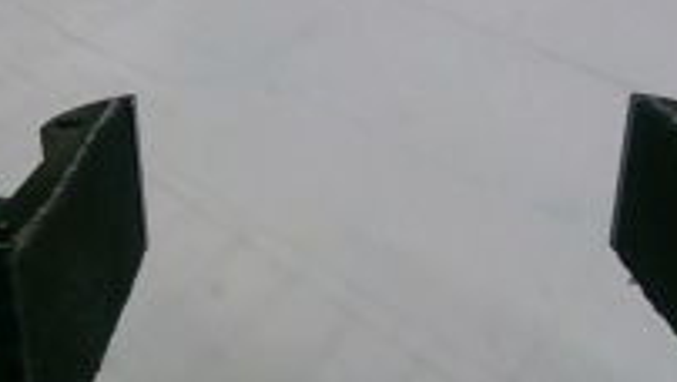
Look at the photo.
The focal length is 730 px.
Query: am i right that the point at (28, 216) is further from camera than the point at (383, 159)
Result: No.
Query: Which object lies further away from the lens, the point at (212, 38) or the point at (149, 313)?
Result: The point at (212, 38), I'd say.
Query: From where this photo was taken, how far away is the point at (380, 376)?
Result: The point at (380, 376) sits about 178 millimeters away.
